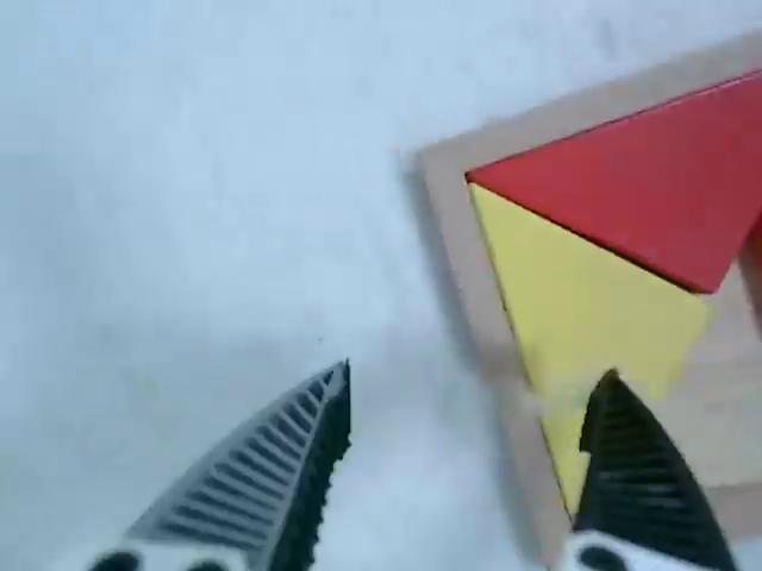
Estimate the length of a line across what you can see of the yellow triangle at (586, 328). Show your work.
True size ≈ 4.5 cm
Edge pixels: (519, 349), (697, 294)
Size in the image = √((697 − 519)² + (349 − 294)²) = 186 px
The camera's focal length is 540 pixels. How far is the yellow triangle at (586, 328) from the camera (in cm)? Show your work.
Depth = focal length × true size ÷ size in the image = 540 × 4.5 ÷ 186 = 13.1 cm
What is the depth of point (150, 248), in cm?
15.5
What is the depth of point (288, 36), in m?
0.15
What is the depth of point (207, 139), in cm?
15.2
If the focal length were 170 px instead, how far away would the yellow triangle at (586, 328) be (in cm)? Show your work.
Depth = focal length × true size ÷ size in the image = 170 × 4.5 ÷ 186 = 4.1 cm
